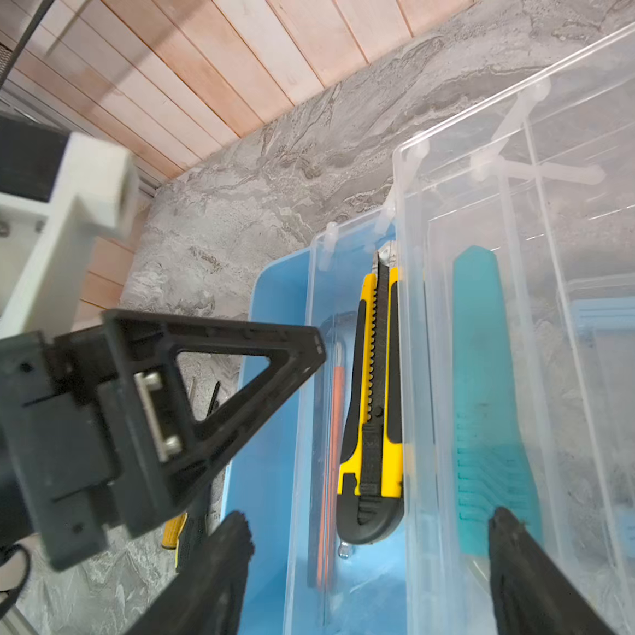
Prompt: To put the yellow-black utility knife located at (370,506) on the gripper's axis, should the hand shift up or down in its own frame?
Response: down

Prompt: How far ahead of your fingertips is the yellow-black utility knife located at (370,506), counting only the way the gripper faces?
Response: 60 mm

